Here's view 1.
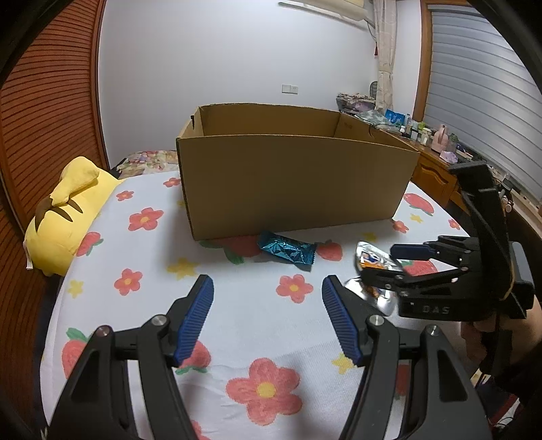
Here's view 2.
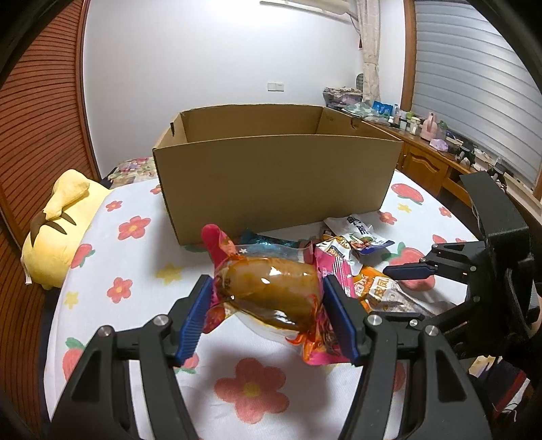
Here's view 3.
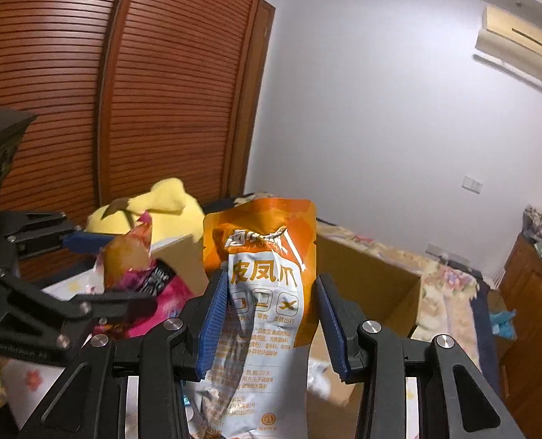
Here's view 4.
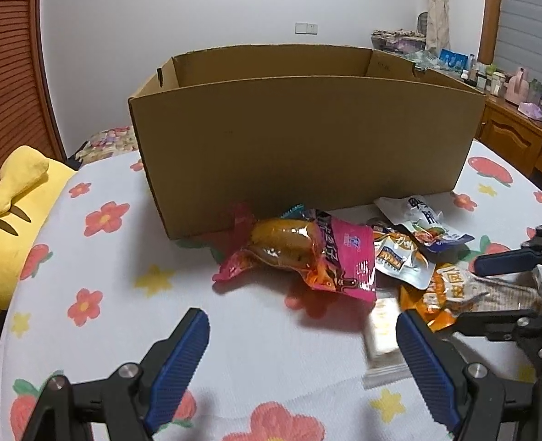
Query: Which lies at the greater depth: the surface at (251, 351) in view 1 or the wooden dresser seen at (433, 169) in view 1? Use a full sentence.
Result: Of the surface at (251, 351) in view 1 and the wooden dresser seen at (433, 169) in view 1, the camera is farther from the wooden dresser seen at (433, 169) in view 1.
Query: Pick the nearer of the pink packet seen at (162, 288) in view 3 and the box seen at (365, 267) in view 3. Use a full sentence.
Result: Comparing the pink packet seen at (162, 288) in view 3 and the box seen at (365, 267) in view 3, the smaller distance from the camera belongs to the pink packet.
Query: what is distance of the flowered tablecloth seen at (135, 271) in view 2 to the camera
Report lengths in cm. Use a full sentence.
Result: Relative to the camera, the flowered tablecloth seen at (135, 271) in view 2 sits at a depth of 20.0 cm.
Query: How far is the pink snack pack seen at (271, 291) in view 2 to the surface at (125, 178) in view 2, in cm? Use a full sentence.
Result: The pink snack pack seen at (271, 291) in view 2 and the surface at (125, 178) in view 2 sit about 118.0 cm from each other.
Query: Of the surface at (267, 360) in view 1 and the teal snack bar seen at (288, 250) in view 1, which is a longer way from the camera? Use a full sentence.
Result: Of the pair the surface at (267, 360) in view 1 and the teal snack bar seen at (288, 250) in view 1, the one farther out is the teal snack bar seen at (288, 250) in view 1.
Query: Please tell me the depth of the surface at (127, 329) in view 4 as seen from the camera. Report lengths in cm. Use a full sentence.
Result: The distance from the camera to the surface at (127, 329) in view 4 is 16.5 cm.
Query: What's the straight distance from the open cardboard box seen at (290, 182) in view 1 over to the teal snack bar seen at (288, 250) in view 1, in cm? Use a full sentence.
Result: From the open cardboard box seen at (290, 182) in view 1 to the teal snack bar seen at (288, 250) in view 1 it is 7.1 cm.
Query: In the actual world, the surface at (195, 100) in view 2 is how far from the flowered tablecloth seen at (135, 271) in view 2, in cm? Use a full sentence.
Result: The segment joining the surface at (195, 100) in view 2 and the flowered tablecloth seen at (135, 271) in view 2 has a length of 193.9 cm.
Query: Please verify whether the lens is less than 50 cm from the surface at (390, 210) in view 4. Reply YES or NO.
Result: YES
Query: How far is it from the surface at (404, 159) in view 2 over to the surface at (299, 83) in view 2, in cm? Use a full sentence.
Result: distance from the surface at (404, 159) in view 2 to the surface at (299, 83) in view 2 is roughly 132.7 cm
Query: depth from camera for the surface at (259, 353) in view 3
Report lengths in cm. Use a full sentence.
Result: Looking through the camera, the surface at (259, 353) in view 3 is about 10.1 cm away.
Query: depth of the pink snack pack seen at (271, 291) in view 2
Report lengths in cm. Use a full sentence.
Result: The pink snack pack seen at (271, 291) in view 2 sits 9.1 cm from the camera.
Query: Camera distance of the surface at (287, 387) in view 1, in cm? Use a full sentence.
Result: The distance from the camera to the surface at (287, 387) in view 1 is 12.1 cm.
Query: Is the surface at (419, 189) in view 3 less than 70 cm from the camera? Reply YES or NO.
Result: NO
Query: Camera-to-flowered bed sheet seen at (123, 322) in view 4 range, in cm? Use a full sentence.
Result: The flowered bed sheet seen at (123, 322) in view 4 appears at a camera distance of 16.9 cm.
